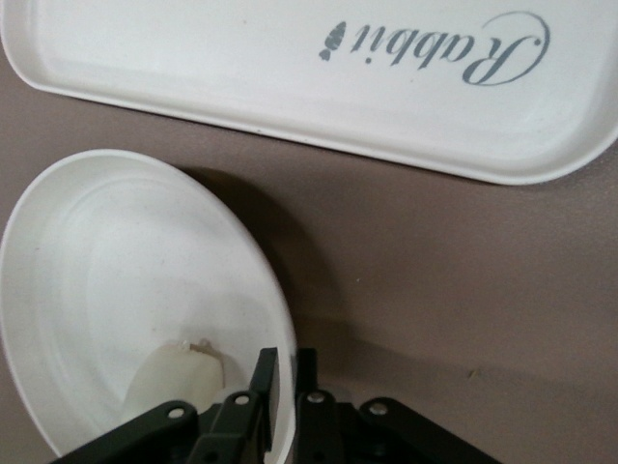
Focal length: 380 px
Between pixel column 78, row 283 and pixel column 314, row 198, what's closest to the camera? pixel column 314, row 198
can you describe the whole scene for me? a black gripper is at the rim of a round white dish that holds a pale, off-white lump. above it is a white tray with rounded corners and grey lettering that appears upside down. both are over a plain brownish surface.
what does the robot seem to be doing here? it seems to be gripping the rim of a round white dish with a pale lump of something in it.
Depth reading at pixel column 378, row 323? 174 mm
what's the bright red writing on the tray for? the writing is grey, not red.
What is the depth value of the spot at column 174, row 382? 191 mm
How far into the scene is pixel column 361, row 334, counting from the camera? 178 mm
